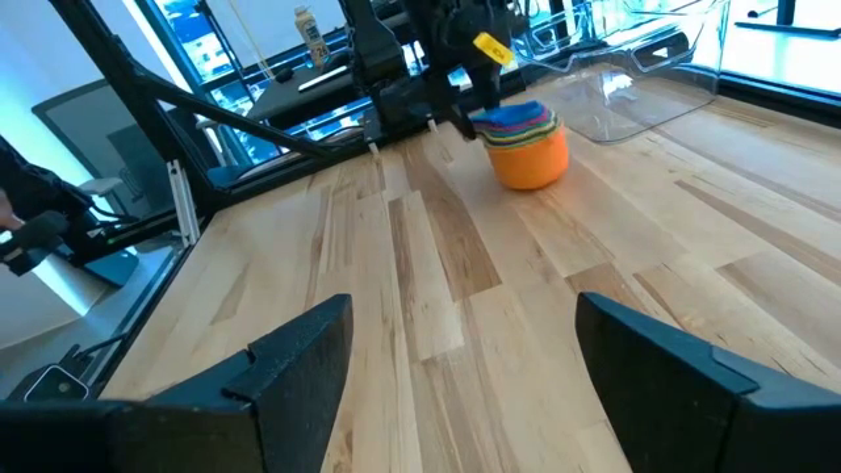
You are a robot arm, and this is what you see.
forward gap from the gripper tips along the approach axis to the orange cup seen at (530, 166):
33.8 centimeters
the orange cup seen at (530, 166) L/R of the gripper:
Right
